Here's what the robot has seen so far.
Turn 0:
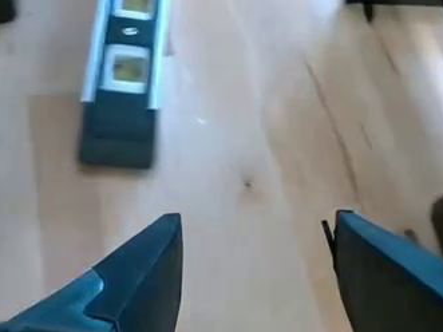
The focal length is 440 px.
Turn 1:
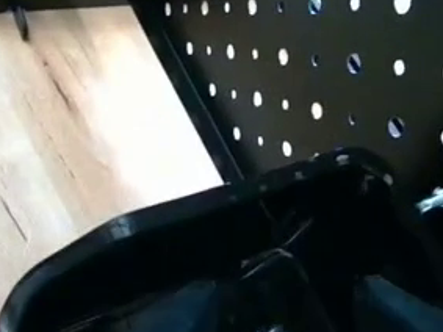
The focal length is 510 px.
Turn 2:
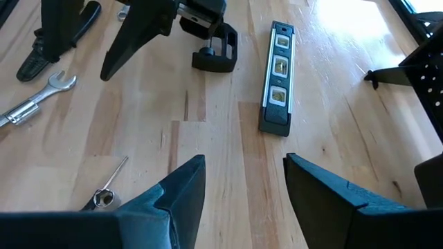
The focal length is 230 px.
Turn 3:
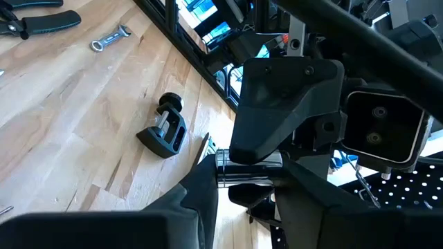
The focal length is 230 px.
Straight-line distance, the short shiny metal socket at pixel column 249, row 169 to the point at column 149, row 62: 38.9cm.
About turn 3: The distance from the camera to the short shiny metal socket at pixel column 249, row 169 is 9.2cm.
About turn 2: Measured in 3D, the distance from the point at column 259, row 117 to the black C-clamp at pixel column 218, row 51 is 11.6cm.
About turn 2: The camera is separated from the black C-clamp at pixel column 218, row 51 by 32.5cm.
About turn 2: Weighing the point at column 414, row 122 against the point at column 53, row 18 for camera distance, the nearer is the point at column 53, row 18.
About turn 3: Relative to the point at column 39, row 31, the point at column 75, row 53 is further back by 3.8cm.
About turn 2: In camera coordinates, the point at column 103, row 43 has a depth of 31.7cm.
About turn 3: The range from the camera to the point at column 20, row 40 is 23.7cm.
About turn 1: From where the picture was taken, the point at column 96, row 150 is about 24.3cm away.
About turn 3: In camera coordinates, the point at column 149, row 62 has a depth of 42.2cm.
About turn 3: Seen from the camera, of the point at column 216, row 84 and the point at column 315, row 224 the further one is the point at column 216, row 84.
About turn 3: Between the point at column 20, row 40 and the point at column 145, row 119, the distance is 16.7cm.
